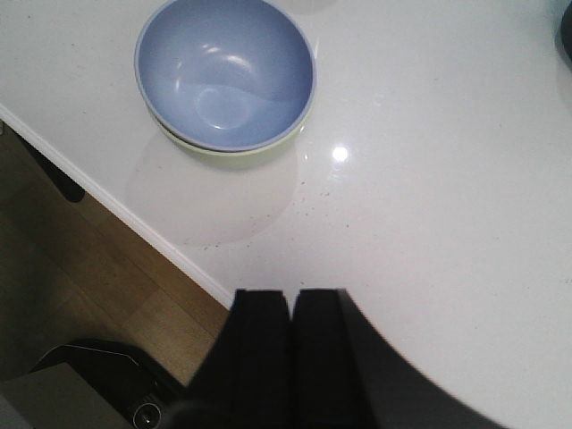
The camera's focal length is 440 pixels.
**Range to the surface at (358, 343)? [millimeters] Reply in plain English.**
The depth of the surface at (358, 343) is 88 millimeters.

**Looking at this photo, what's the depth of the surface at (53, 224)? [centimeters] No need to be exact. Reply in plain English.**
The depth of the surface at (53, 224) is 124 centimeters.

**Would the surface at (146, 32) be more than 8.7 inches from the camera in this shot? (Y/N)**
Y

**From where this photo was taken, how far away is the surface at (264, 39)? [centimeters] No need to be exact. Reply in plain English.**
The distance from the camera to the surface at (264, 39) is 37 centimeters.

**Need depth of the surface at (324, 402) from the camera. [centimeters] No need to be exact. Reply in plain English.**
The distance from the camera to the surface at (324, 402) is 8 centimeters.

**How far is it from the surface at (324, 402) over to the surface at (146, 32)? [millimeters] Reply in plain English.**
The estimated distance from the surface at (146, 32) to the surface at (324, 402) is 315 millimeters.

